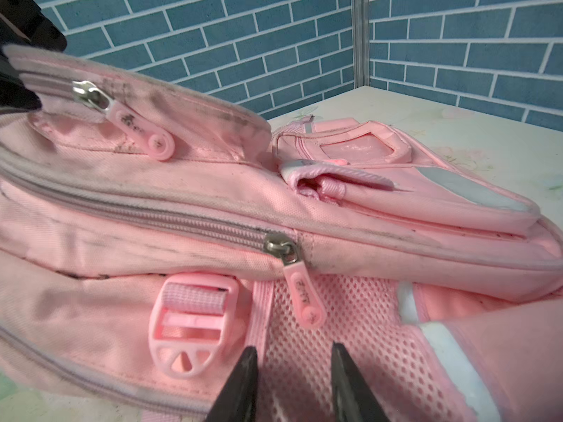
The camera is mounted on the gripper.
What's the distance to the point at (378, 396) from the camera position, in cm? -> 8
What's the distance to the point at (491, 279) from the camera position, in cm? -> 12
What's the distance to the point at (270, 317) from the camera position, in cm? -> 10
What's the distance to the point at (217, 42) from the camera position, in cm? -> 59
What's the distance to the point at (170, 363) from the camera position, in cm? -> 10
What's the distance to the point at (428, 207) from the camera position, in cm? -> 14
